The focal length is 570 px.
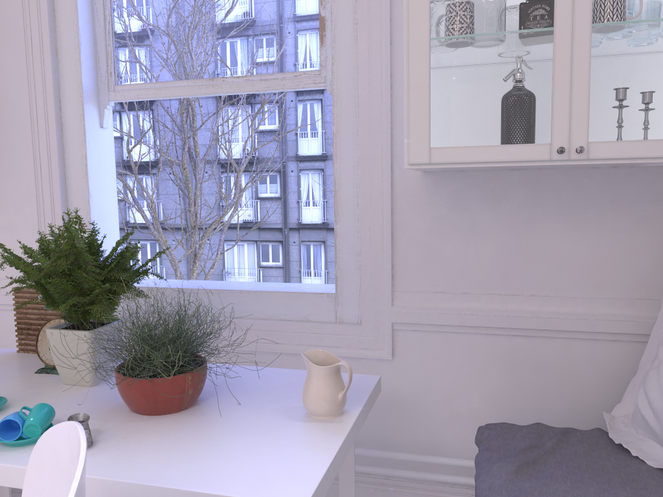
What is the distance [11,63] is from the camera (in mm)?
2300

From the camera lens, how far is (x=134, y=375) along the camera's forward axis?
4.73ft

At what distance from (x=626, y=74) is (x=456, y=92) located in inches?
15.6

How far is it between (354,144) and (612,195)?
0.84m

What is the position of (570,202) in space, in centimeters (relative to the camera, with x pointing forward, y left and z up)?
(180, -75, 14)

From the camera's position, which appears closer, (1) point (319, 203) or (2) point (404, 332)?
(2) point (404, 332)

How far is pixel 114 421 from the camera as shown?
1.43 metres

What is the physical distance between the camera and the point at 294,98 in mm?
5453

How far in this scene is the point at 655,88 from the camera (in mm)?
1358

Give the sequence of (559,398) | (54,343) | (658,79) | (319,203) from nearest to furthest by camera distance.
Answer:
(658,79), (54,343), (559,398), (319,203)

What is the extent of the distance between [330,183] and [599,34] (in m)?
4.13

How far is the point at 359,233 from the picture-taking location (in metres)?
2.03

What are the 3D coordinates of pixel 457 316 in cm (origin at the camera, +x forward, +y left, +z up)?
(191, -42, -23)

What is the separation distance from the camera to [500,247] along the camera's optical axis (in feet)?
6.15

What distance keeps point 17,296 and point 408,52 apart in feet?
5.17

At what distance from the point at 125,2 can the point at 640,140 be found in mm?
1960

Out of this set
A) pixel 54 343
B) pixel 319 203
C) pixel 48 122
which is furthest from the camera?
pixel 319 203

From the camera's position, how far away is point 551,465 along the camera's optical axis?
145 cm

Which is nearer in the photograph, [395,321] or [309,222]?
[395,321]

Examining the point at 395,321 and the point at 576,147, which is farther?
the point at 395,321

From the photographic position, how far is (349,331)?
80.4 inches

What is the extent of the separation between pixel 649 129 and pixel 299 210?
14.2ft

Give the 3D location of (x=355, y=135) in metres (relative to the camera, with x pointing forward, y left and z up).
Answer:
(2.00, -0.08, 0.39)
